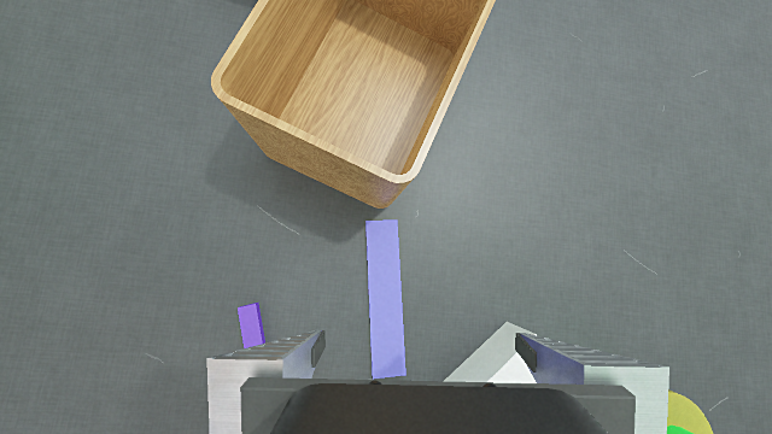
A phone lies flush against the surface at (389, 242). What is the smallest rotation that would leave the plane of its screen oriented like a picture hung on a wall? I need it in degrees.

90

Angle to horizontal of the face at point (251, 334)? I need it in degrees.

0

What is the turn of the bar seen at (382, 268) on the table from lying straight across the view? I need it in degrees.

87

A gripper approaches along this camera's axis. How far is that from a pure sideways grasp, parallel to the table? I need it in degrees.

79

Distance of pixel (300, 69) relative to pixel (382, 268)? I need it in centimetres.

18

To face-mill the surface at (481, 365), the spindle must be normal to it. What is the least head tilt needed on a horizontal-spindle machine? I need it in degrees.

0

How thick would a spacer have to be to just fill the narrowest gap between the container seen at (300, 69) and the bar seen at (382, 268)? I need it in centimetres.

1

